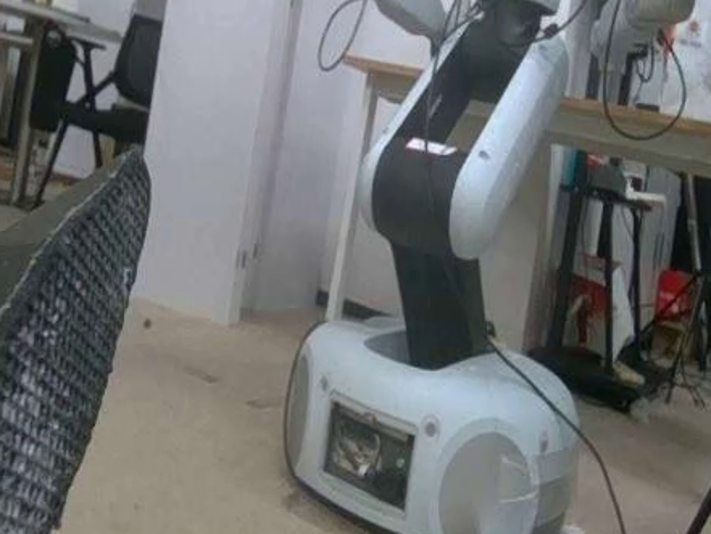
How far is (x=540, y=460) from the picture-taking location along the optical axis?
4.453ft

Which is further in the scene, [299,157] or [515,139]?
[299,157]

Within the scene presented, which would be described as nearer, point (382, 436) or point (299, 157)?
point (382, 436)

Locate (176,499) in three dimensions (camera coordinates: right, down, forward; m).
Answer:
(-0.291, 0.280, 1.340)

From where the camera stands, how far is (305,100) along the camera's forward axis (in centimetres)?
268.5

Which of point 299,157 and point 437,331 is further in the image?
point 299,157

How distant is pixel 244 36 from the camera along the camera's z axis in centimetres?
238.4

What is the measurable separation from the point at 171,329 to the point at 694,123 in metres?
1.419

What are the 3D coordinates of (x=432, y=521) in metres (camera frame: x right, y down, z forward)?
(0.128, 0.311, 1.328)

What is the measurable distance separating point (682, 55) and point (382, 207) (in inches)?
38.27

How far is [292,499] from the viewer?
4.731ft

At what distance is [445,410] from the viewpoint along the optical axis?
1.326 m

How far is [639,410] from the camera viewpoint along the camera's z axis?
8.663 feet

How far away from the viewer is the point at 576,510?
1.706 metres

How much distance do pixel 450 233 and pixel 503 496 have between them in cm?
34.4

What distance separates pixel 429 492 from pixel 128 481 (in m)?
0.499

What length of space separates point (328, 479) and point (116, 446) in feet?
1.259

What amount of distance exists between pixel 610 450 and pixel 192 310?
1242 millimetres

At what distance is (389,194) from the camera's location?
136.4 centimetres

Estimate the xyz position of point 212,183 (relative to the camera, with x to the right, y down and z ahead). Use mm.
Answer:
(-431, -194, 2391)

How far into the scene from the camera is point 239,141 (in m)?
2.378
